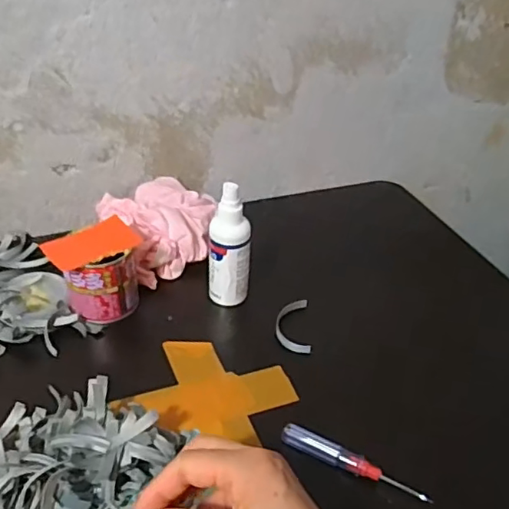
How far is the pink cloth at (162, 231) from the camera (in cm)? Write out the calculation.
Edge pixels: (107, 193), (163, 279)
Actual size across the view ≈ 11.2 cm
Size in pixels = √((163 − 107)² + (279 − 193)²) = 103 px
Focal length ≈ 560 px
Depth = focal length × actual size / size in pixels = 560 × 11.2 / 103 = 60.9 cm
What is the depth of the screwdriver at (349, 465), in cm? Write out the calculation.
Edge pixels: (282, 431), (431, 500)
Actual size across the view ≈ 12.7 cm
Size in pixels = √((431 − 282)² + (500 − 431)²) = 164 px
Depth = focal length × actual size / size in pixels = 560 × 12.7 / 164 = 43.4 cm
